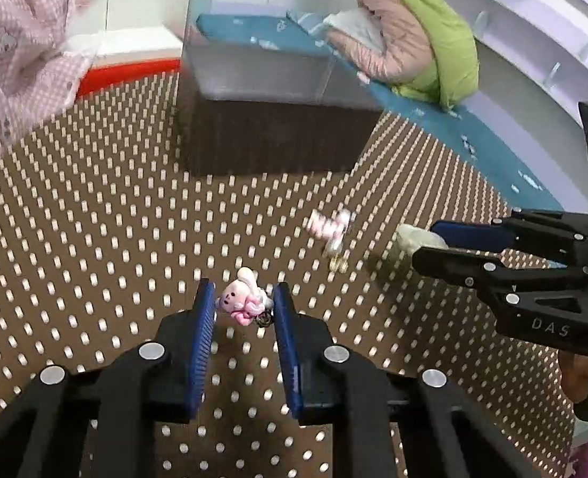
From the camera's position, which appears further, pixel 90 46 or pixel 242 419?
pixel 90 46

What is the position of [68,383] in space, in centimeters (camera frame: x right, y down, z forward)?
(-5.3, 3.8, 6.0)

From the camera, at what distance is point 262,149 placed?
222 millimetres

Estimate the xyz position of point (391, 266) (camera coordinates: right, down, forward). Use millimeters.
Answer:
(71, 21, 230)

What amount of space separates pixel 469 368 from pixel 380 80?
1.296 meters

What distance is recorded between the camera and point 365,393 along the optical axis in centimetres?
7.0

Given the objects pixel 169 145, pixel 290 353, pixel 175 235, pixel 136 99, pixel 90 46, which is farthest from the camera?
pixel 90 46

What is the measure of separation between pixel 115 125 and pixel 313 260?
19.2 cm

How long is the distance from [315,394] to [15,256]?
0.584ft

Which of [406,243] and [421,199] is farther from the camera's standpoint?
[421,199]

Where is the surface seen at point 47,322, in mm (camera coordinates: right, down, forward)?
(-123, 47, 127)

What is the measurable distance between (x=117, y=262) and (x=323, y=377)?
0.449 feet

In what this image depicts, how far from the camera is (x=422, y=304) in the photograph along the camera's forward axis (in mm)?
218

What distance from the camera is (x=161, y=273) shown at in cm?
17.0

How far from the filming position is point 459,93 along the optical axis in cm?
121.9

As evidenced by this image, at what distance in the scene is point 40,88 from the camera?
0.730 m

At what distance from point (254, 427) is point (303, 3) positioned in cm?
187.8

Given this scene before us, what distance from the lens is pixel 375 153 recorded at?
318 millimetres

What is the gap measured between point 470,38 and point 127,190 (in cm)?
155.9

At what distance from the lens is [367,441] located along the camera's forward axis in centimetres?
5.6

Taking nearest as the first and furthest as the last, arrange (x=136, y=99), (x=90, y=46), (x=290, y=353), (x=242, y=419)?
(x=290, y=353)
(x=242, y=419)
(x=136, y=99)
(x=90, y=46)

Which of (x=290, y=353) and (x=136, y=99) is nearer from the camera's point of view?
(x=290, y=353)

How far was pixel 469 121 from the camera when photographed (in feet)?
4.516
